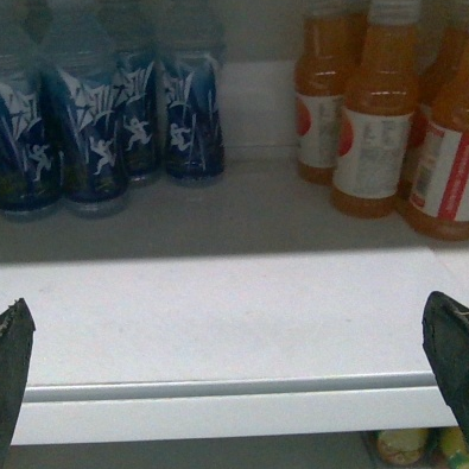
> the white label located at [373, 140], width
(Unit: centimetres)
5.7
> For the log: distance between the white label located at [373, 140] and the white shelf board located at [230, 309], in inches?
8.1
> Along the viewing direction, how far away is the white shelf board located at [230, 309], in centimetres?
36.4
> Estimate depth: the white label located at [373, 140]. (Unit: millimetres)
433
